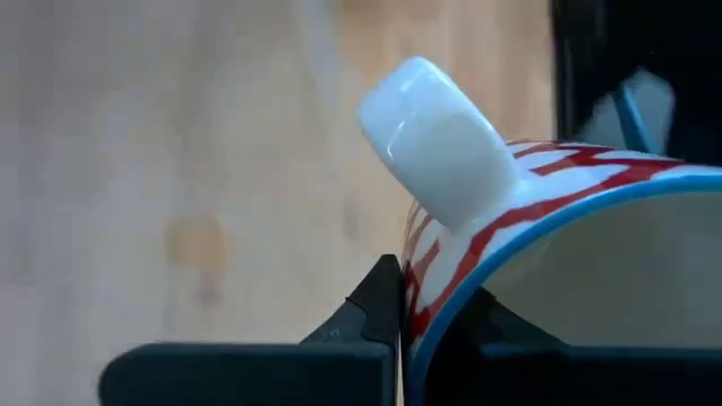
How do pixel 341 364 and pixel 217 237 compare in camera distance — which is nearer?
pixel 341 364

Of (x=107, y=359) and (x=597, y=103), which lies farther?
(x=597, y=103)

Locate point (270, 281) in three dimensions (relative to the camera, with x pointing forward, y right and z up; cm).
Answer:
(28.0, -7.2, -5.7)

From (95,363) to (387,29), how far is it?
1.112ft

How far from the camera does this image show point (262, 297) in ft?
0.914

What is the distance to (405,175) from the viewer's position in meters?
0.071

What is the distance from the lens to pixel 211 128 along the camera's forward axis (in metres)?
0.279

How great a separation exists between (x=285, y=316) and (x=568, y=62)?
0.329 metres

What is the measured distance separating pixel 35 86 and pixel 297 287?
23.9 cm

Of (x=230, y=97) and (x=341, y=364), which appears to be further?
(x=230, y=97)

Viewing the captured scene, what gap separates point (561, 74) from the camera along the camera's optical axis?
1.076 feet

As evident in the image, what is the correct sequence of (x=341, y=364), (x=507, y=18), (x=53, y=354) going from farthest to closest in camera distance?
(x=507, y=18), (x=53, y=354), (x=341, y=364)

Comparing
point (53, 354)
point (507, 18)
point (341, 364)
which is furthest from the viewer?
point (507, 18)

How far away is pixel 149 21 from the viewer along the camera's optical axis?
27.6 cm

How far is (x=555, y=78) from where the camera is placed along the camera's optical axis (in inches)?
12.88

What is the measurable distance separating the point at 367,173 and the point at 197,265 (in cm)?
14.7

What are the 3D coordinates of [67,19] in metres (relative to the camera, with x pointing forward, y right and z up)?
(0.267, -0.219, 0.138)

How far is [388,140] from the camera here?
0.229 ft

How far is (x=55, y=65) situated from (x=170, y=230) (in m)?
0.146

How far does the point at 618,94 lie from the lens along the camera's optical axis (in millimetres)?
324

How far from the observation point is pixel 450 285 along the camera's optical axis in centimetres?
6.4

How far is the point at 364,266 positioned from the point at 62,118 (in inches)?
9.78

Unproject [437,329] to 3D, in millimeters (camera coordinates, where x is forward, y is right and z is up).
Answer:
(63, 13, -21)
